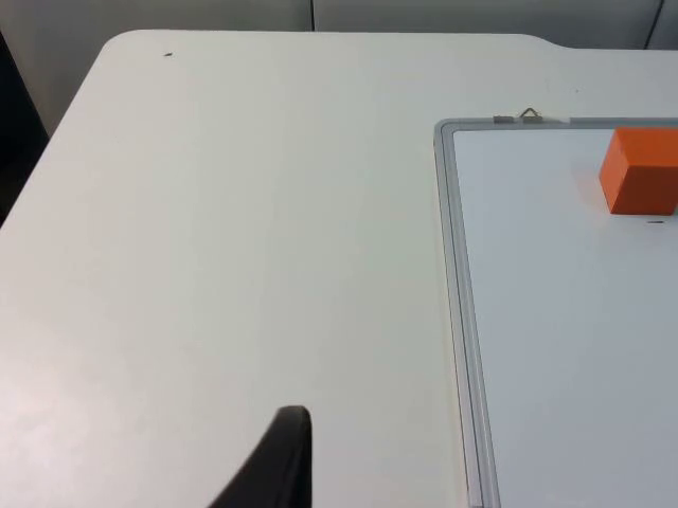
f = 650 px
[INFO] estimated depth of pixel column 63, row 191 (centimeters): 57.5
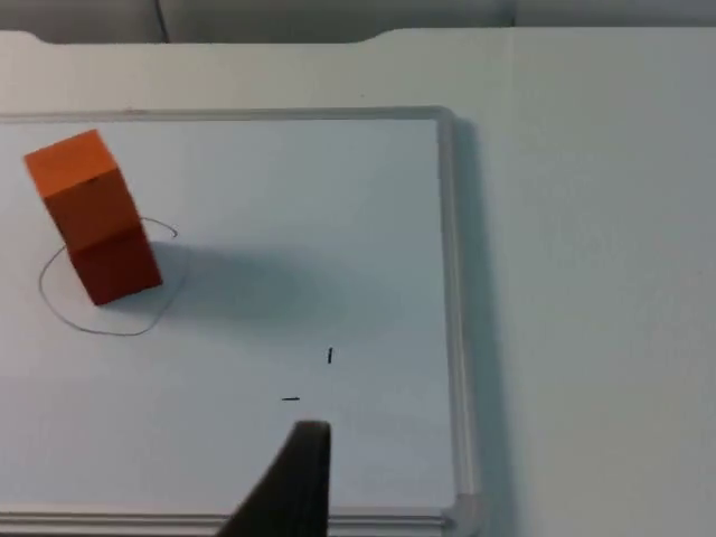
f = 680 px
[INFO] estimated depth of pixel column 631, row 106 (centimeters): 63.3
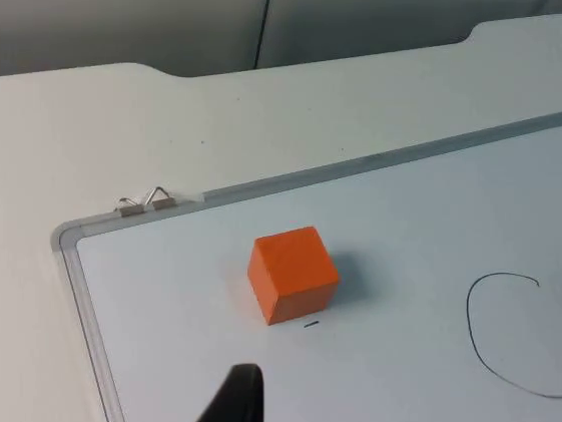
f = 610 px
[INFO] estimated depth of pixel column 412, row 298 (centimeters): 50.9
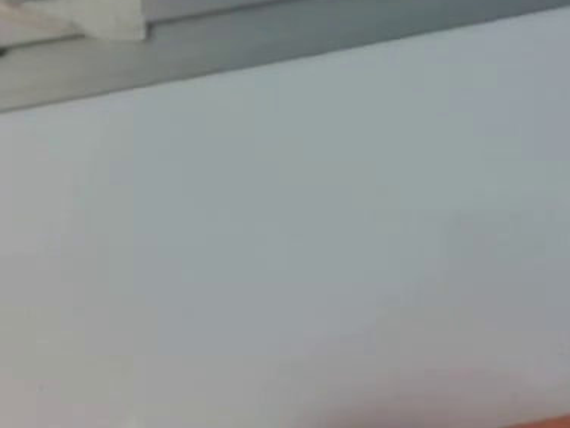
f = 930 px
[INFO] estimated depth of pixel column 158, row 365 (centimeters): 15.5
